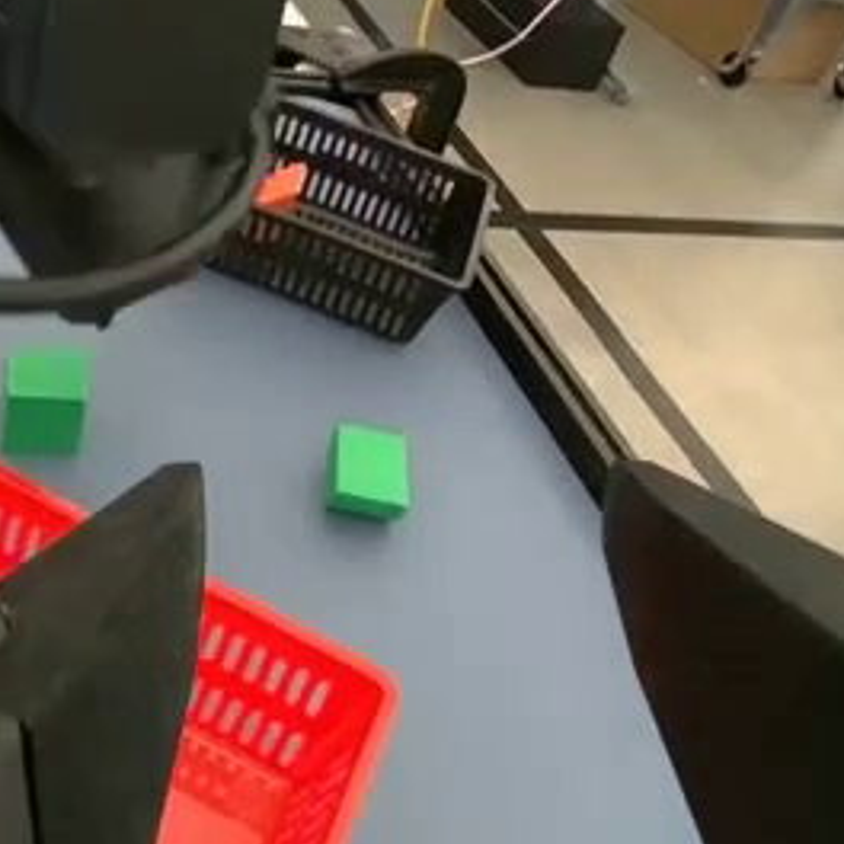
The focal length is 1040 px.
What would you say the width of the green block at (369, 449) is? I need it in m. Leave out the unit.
0.030
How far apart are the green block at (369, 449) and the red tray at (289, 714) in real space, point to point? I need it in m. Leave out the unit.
0.126
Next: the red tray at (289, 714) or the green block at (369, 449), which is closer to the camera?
red tray
